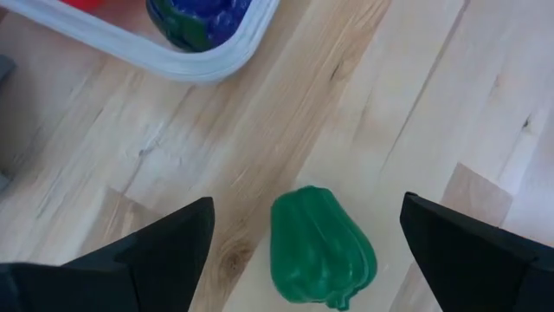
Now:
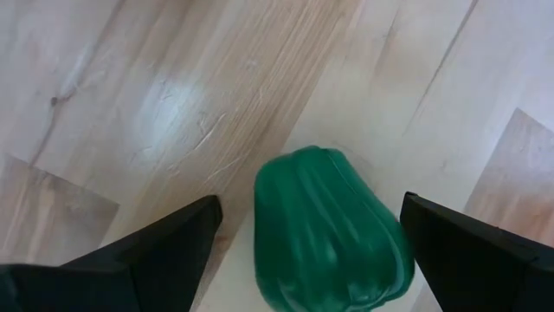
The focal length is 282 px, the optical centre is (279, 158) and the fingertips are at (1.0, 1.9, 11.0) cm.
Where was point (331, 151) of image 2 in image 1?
[323, 189]
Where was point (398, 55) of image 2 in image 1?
[370, 127]
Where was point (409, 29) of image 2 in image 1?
[377, 109]
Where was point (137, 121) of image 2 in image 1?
[192, 167]
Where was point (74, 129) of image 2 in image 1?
[151, 171]
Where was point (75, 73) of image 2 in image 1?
[156, 135]
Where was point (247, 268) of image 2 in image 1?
[264, 269]
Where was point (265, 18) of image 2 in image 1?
[279, 102]
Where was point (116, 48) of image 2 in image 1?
[183, 120]
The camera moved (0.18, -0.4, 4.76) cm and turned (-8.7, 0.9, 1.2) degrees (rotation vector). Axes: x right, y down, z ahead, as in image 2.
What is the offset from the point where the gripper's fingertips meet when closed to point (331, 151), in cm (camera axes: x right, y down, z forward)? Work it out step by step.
In image 1: (323, 189)
Lens distortion: small
Corrected for the turn = (323, 189) rotated by (8.7, -0.9, -1.2) degrees = (318, 145)
Disparity in x = 318 - 331 = -13 px
Pixels from centre = 318 - 279 = 39 px
Depth = (focal length * move right - pixels from centre * move ahead) / disparity = (282 * 0.18 - 39 * 4.76) / (-13) = (50.76 - 185.64) / (-13) = -134.88 / (-13) = 10.4 cm
Right of the camera = (x - centre x) * depth / focal length = (331 - 279) * 10.4 / 282 = 1.9 cm
Down from the camera = (y - centre y) * depth / focal length = (151 - 158) * 10.4 / 282 = -0.3 cm
From the fingertips = (right, down, depth) - fingertips = (1.9, -0.3, 10.4) - (1.0, 1.9, 11.0) = (0.9, -2.2, -0.6) cm
Is that point where the fingertips would close? no
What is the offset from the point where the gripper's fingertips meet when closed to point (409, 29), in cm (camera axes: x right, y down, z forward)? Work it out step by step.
In image 1: (377, 109)
Lens distortion: small
Corrected for the turn = (377, 109) rotated by (8.7, -0.9, -1.2) degrees = (374, 62)
Disparity in x = 374 - 409 = -35 px
Pixels from centre = 374 - 279 = 95 px
Depth = (focal length * move right - pixels from centre * move ahead) / disparity = (282 * 0.18 - 95 * 4.76) / (-35) = (50.76 - 452.2) / (-35) = -401.44 / (-35) = 11.5 cm
Right of the camera = (x - centre x) * depth / focal length = (409 - 279) * 11.5 / 282 = 5.3 cm
Down from the camera = (y - centre y) * depth / focal length = (29 - 158) * 11.5 / 282 = -5.3 cm
From the fingertips = (right, down, depth) - fingertips = (5.3, -5.3, 11.5) - (1.0, 1.9, 11.0) = (4.3, -7.2, 0.5) cm
Is that point where the fingertips would close? no
